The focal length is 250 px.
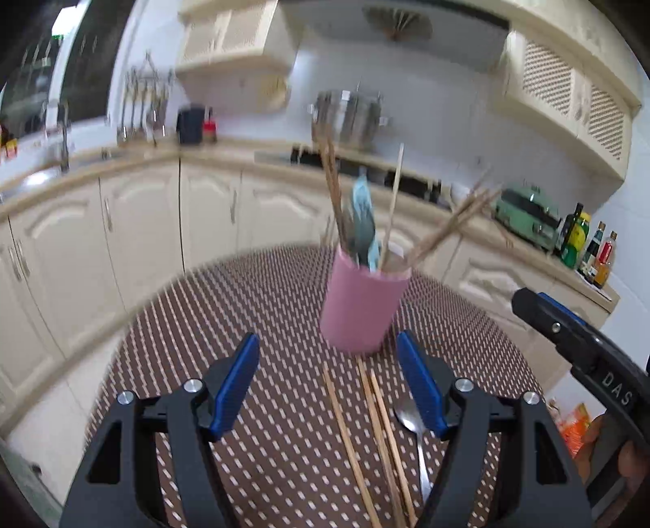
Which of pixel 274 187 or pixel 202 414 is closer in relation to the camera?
pixel 202 414

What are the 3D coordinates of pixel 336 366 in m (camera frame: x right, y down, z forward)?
(0.011, 0.102, 0.254)

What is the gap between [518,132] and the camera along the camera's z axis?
828 mm

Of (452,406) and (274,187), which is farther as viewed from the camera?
(274,187)

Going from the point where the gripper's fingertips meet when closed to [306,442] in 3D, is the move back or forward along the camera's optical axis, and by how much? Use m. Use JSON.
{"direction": "forward", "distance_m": 0.046}

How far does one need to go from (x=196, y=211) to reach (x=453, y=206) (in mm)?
1112

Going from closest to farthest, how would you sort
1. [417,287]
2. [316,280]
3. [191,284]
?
[191,284], [316,280], [417,287]

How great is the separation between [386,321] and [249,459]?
0.190 meters

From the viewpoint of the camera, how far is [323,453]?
0.170 meters

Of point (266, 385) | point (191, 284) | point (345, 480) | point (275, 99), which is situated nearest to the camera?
point (345, 480)

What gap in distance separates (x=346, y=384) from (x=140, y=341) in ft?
0.754

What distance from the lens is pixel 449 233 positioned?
0.732 feet

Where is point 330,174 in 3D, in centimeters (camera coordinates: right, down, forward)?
(0.4, -9.5, 23.3)

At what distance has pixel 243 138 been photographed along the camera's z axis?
55.96 inches

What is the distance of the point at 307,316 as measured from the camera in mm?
315

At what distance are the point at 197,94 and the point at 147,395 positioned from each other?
1.981 meters

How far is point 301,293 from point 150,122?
1645 millimetres

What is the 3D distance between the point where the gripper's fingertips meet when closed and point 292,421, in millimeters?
119

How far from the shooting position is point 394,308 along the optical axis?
0.816 ft

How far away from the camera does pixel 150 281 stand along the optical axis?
1.039 metres

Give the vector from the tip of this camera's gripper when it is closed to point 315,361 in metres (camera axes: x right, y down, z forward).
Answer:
(-0.012, 0.061, 0.125)

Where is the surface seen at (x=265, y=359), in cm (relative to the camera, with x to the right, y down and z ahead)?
(-6.4, 9.1, 24.5)

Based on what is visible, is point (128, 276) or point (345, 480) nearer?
point (345, 480)

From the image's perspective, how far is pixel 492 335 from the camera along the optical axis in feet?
1.143

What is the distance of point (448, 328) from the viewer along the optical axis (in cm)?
34.5

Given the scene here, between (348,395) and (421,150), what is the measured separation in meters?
1.227

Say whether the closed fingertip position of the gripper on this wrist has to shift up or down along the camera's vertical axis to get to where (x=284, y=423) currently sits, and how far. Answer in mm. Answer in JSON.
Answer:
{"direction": "down", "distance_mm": 98}
